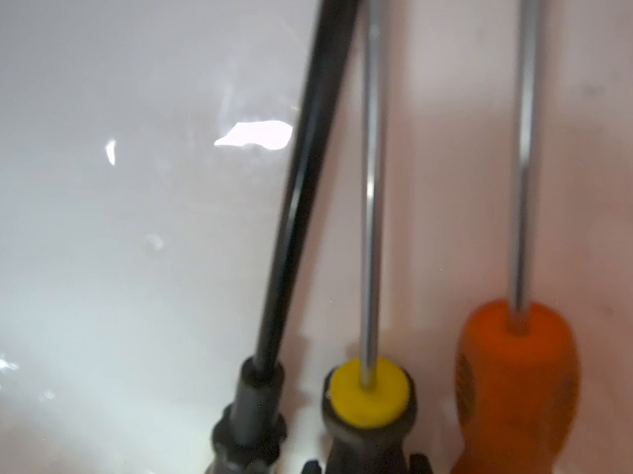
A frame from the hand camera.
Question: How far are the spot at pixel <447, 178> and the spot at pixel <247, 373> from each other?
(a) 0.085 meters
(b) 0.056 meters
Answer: b

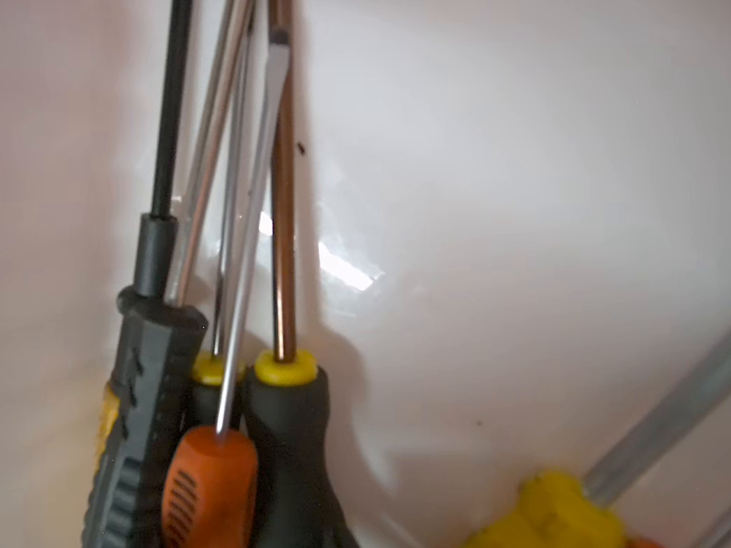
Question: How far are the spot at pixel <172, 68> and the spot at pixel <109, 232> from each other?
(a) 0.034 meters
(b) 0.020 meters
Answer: a

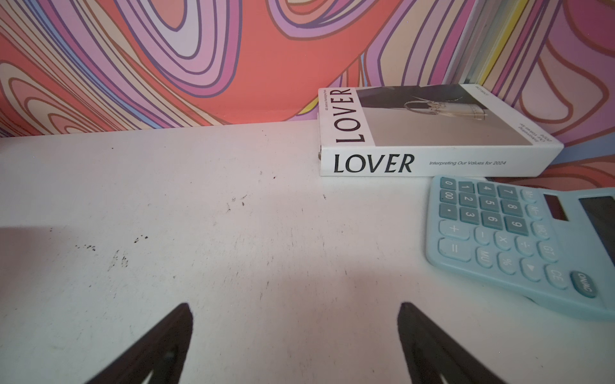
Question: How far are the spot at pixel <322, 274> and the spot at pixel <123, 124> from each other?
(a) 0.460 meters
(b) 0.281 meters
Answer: a

